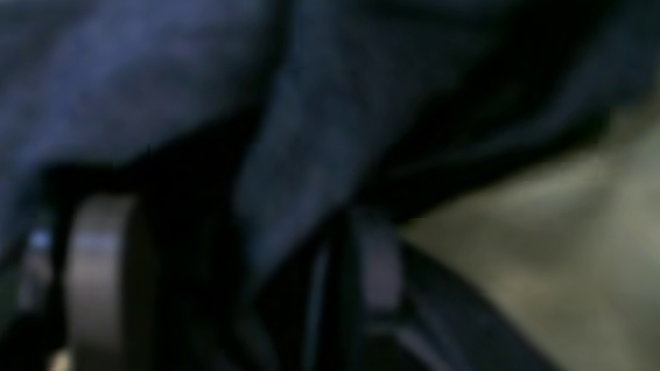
<question>Guess how far the point at (x=634, y=126) is from the lens. Round it. Spell it out.</question>
<answer>twelve centimetres</answer>
<question>How far off is the point at (x=608, y=358) from whoever took this picture? Round it. Spell it out.</question>
<answer>twelve centimetres</answer>
<question>From this vantage point, how far off is the point at (x=16, y=43)? Round it. Spell it out.</question>
<answer>eleven centimetres</answer>
<question>What is the distance between the camera and the point at (x=598, y=287)? Round it. Spell it out.</question>
<answer>twelve centimetres</answer>
<question>How far away from the viewer does the point at (x=540, y=126) sit? Round it. Spell it out.</question>
<answer>eleven centimetres</answer>
<question>For this image, determine the depth of the point at (x=560, y=198). Round it. Spell it out.</question>
<answer>eleven centimetres</answer>
